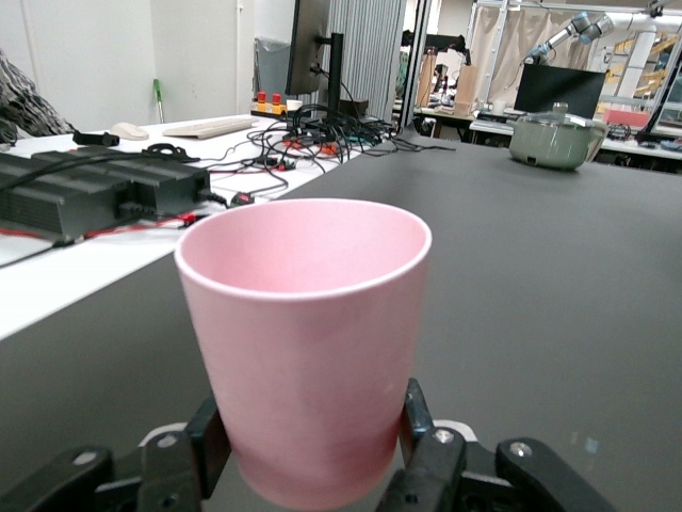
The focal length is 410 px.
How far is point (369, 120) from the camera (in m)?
1.630
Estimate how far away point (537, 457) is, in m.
0.101
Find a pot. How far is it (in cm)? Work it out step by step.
Position in the image: (555, 139)
Edge pixels: (543, 165), (568, 114)
Span in pixels = √((568 - 543)² + (165 - 114)²) = 57 px
True span ≈ 17.6 cm
Distance = focal length × true span / span in pixels = 410 × 17.6 / 57 = 126.6 cm
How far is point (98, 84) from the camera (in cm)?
221.9
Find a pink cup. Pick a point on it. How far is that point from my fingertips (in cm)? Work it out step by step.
Where the fingertips would meet: pixel (318, 416), depth ≈ 16.4 cm
Pink cup: pixel (290, 352), depth ≈ 9.1 cm
Forward = object depth - fingertip depth = 9.1 - 16.4 = -7.3 cm
Right of the fingertips ≈ -0.2 cm
Down from the fingertips ≈ -4.2 cm
Total distance = √(forward² + right² + down²) = √((-7.3)² + (-0.2)² + (-4.2)²) = 8.4 cm
